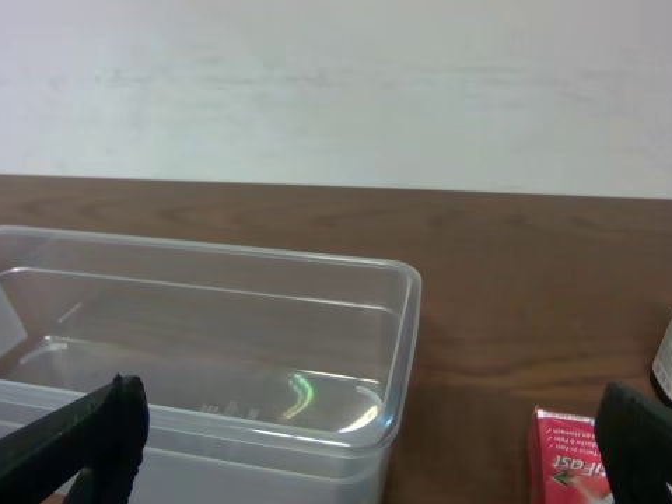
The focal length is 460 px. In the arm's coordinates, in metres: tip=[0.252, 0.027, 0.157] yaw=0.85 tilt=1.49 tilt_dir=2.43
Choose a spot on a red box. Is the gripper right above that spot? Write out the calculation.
Red box: at (569, 482)
Going straight down, the gripper lands: below the image
Gap right in the image ≈ 0.089 m
Gap up in the image ≈ 0.074 m
Image right, in the arm's axes = (cos(yaw), sin(yaw)) = (cos(0.85), sin(0.85)) = (0.660, 0.751)
Image up, in the arm's axes = (-sin(yaw), cos(yaw)) = (-0.751, 0.660)
Move = gap right · image right + gap up · image up = 0.089 · (0.660, 0.751) + 0.074 · (-0.751, 0.660) = (0.003, 0.116) m
Target = tip + move = (0.252, 0.027) + (0.003, 0.116) = (0.255, 0.143) m
Distance to move = √(0.003² + 0.116²) = 0.116 m
Lined up (within 0.02 m)? 0.116 ≥ 0.02, so no
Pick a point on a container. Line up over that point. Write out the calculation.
Container: at (261, 335)
Going straight down, the gripper lands: below the image
Gap right in the image ≈ -0.088 m
Gap up in the image ≈ 0.190 m
Image right, in the arm's axes = (cos(yaw), sin(yaw)) = (cos(0.85), sin(0.85)) = (0.660, 0.751)
Image up, in the arm's axes = (-sin(yaw), cos(yaw)) = (-0.751, 0.660)
Move = gap right · image right + gap up · image up = -0.088 · (0.660, 0.751) + 0.190 · (-0.751, 0.660) = (-0.201, 0.059) m
Target = tip + move = (0.252, 0.027) + (-0.201, 0.059) = (0.051, 0.086) m
Distance to move = √((-0.201)² + 0.059²) = 0.209 m
Already lined up (within 0.02 m)? 0.209 ≥ 0.02, so no
